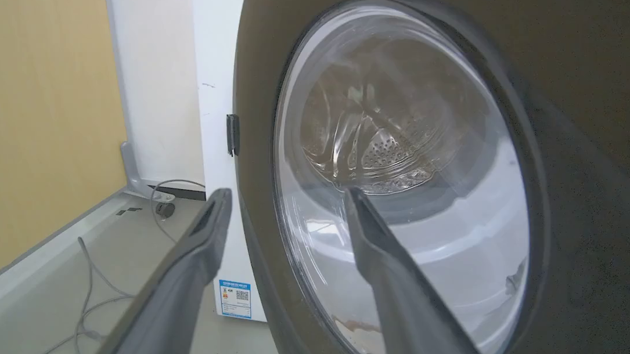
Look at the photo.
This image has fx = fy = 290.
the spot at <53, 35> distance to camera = 67 centimetres
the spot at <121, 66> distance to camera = 92 centimetres
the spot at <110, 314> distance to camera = 64 centimetres
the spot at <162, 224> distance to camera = 97 centimetres
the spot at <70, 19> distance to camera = 71 centimetres
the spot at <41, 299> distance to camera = 65 centimetres
